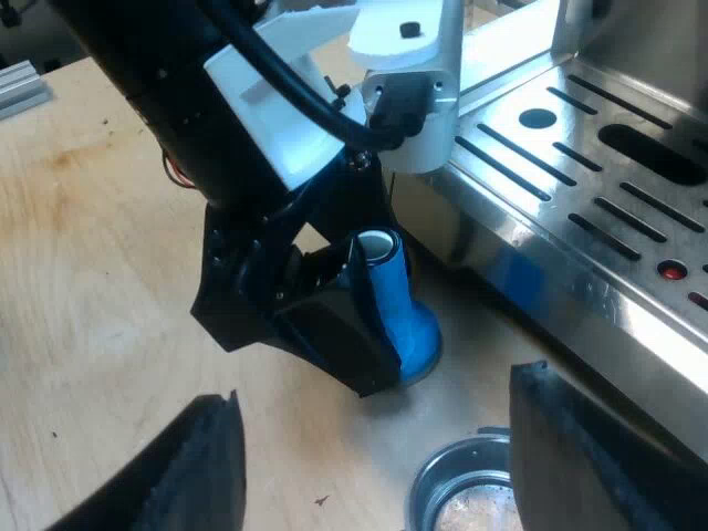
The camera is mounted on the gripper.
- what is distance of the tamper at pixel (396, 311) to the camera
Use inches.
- 11.5 inches
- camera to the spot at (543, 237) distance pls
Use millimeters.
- 289 millimeters
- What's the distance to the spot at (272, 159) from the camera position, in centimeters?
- 23.2 centimeters
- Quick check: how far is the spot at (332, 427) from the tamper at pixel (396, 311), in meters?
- 0.060 meters
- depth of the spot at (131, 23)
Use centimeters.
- 19.3 centimeters
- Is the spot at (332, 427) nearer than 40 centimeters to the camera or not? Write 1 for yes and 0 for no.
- 1
